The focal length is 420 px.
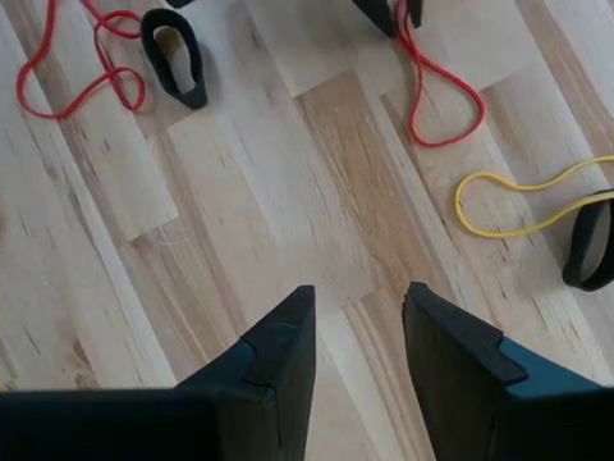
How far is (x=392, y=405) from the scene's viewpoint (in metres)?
0.23

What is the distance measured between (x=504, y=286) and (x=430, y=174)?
0.07m

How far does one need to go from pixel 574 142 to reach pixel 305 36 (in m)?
0.16

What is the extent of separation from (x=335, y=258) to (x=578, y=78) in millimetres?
166

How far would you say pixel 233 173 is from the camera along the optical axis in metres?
0.24

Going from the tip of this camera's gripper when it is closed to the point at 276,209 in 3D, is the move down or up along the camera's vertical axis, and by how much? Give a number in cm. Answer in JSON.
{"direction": "up", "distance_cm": 3.0}

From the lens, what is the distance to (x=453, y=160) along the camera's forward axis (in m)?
0.23

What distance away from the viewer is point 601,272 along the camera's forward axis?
201 mm

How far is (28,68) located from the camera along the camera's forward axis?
9.99 inches

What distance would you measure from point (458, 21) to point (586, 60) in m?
0.07

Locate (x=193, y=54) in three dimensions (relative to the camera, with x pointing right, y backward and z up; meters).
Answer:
(-0.063, -0.232, 0.098)

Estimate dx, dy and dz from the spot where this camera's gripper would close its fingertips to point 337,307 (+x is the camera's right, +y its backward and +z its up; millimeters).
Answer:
(2, -124, -25)

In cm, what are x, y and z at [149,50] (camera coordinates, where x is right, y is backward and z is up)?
(-8.5, -22.6, 9.7)

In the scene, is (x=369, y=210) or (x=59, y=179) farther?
(x=59, y=179)

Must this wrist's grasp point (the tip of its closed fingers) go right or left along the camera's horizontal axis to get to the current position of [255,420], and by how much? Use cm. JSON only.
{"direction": "left", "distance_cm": 2.1}

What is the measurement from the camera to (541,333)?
220 mm

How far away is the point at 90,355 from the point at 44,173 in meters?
0.11

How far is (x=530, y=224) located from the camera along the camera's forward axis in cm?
22.1

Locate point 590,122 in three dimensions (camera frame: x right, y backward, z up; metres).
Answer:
(0.155, -0.218, 0.059)

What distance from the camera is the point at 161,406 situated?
34 mm

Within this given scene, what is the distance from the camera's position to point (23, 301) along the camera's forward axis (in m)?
0.25

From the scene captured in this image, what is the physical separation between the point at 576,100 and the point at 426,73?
0.271 feet

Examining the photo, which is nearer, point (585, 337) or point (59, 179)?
point (585, 337)

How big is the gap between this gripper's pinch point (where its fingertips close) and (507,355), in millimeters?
46
